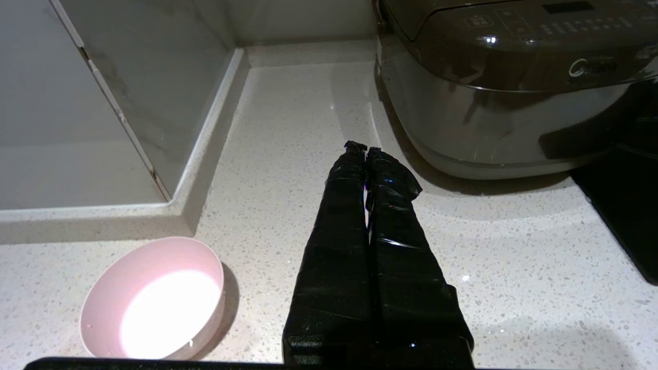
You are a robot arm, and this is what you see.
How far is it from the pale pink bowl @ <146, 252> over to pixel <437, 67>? Approx. 319 millimetres.
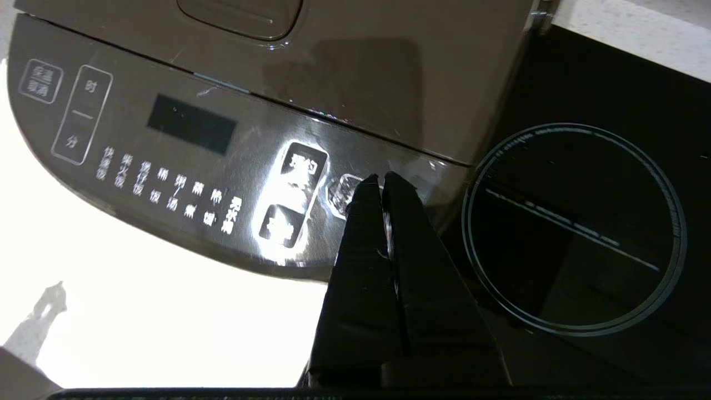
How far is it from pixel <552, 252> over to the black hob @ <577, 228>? Approx. 30 millimetres.
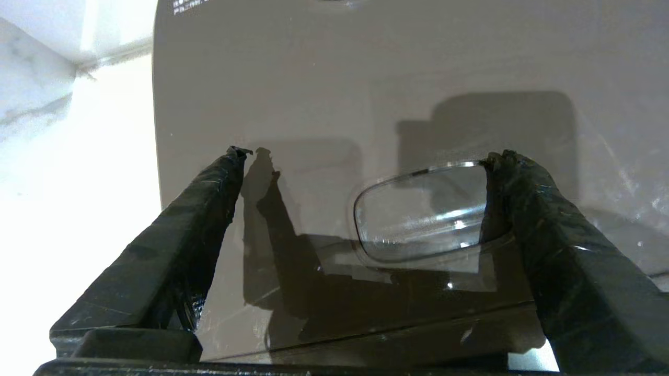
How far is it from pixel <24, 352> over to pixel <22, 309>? Approx. 37 millimetres.
